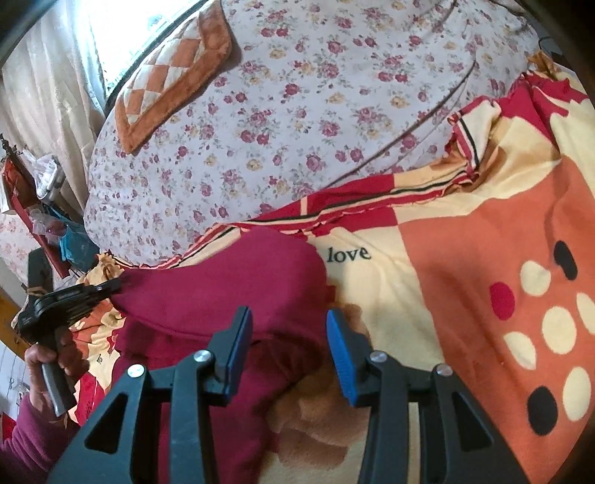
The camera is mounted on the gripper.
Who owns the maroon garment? The photo can't show who owns it.
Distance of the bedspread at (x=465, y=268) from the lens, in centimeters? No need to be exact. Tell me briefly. Somewhere near 15 centimetres.
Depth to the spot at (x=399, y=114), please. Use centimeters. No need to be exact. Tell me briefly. It's about 26 centimetres away.
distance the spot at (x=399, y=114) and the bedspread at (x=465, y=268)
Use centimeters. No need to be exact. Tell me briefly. Around 25 centimetres, point to point.
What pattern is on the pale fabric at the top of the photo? Small flowers, mostly pinkish-red
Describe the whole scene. A maroon piece of clothing lies on a colourful bed cover, with dark gripper fingers in front of it. At the left, a hand holds a black device near the clothing. Behind are a large stretch of pale fabric, a bright window with a light curtain, and some hanging items.
